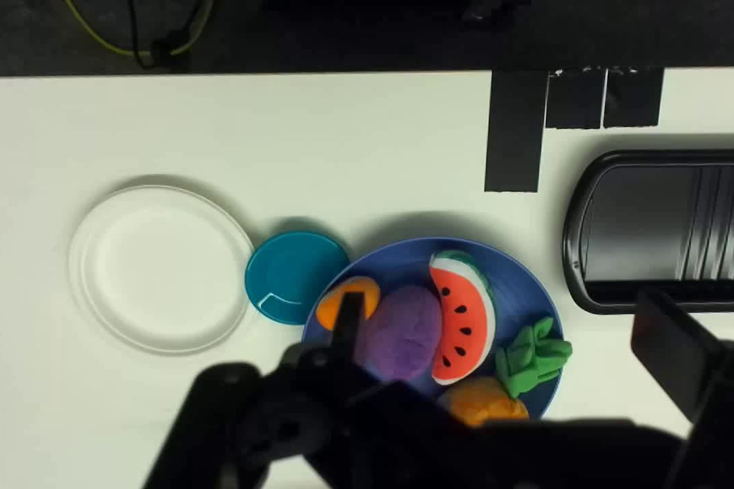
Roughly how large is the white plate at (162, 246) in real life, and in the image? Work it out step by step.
Real span ≈ 15.8 cm
Edge pixels: (69, 269), (244, 269)
Span in the image = 244 - 69 = 175 px
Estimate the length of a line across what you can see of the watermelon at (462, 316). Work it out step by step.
Real span ≈ 4.6 cm
Edge pixels: (442, 317), (494, 316)
Span in the image = sqrt((494 - 442)^2 + (317 - 316)^2) = 52 px
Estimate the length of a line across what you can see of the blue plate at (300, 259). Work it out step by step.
Real span ≈ 9.4 cm
Edge pixels: (260, 311), (319, 234)
Span in the image = sqrt((319 - 260)^2 + (311 - 234)^2) = 97 px
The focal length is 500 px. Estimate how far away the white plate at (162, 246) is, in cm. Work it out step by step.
Depth = focal length * real span / span in the image = 500 * 15.8 / 175 = 45.1 cm
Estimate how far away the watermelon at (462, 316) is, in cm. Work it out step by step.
Depth = focal length * real span / span in the image = 500 * 4.6 / 52 = 44.2 cm
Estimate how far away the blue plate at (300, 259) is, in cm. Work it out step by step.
Depth = focal length * real span / span in the image = 500 * 9.4 / 97 = 48.5 cm
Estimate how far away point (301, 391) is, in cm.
11.0
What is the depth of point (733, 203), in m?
0.470
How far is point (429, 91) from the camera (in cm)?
43.9
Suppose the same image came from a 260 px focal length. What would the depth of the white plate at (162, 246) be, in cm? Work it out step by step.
Depth = focal length * real span / span in the image = 260 * 15.8 / 175 = 23.5 cm
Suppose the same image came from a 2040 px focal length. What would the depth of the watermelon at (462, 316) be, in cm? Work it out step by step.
Depth = focal length * real span / span in the image = 2040 * 4.6 / 52 = 180.5 cm
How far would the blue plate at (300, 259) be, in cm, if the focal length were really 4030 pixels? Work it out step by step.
Depth = focal length * real span / span in the image = 4030 * 9.4 / 97 = 390.5 cm
